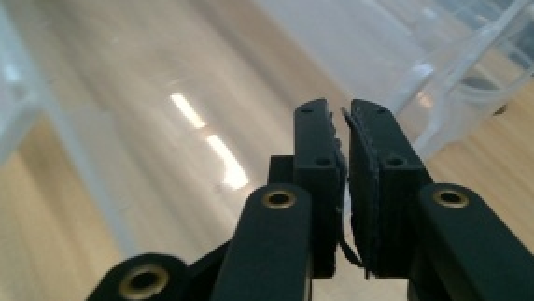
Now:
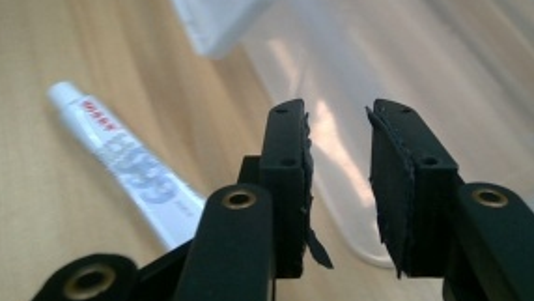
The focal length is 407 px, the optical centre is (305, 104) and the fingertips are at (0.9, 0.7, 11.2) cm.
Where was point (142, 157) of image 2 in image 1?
out of view
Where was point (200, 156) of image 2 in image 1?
[1, 262]
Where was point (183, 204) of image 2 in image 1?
out of view
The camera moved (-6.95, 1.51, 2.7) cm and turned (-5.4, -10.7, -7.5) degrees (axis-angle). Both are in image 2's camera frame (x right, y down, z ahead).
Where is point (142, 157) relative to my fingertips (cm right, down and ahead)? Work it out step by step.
Match in image 1: out of view, so can't triangulate
Estimated depth ≈ 19.3 cm
Right of the camera = (x - centre x) * depth / focal length = (142 - 305) * 19.3 / 407 = -7.7 cm
Down from the camera = (y - centre y) * depth / focal length = (157 - 104) * 19.3 / 407 = 2.5 cm
Offset = (right, down, depth) - fingertips = (-7.7, 2.5, 19.3) - (0.9, 0.7, 11.2) = (-8.6, 1.8, 8.1) cm
Between the fingers? no
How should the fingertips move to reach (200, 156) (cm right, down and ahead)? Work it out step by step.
Match in image 1: (1, 262)
Lens distortion: small
With the camera's turn undone = (1, 262) rotated by (5.4, 10.7, 7.5) degrees = (99, 174)
Disparity in x = 99 - 200 = -101 px
Pixels from centre = 99 - 305 = -206 px
Depth = (focal length * move right - pixels from centre * move ahead) / disparity = (407 * (-6.95) - (-206) * 2.7) / (-101) = (-2828.65 - (-556.2)) / (-101) = -2272.45 / (-101) = 22.5 cm
Right of the camera = (x - centre x) * depth / focal length = (200 - 305) * 22.5 / 407 = -5.8 cm
Down from the camera = (y - centre y) * depth / focal length = (156 - 104) * 22.5 / 407 = 2.9 cm
Offset = (right, down, depth) - fingertips = (-5.8, 2.9, 22.5) - (0.9, 0.7, 11.2) = (-6.7, 2.2, 11.3) cm
Between the fingers? no
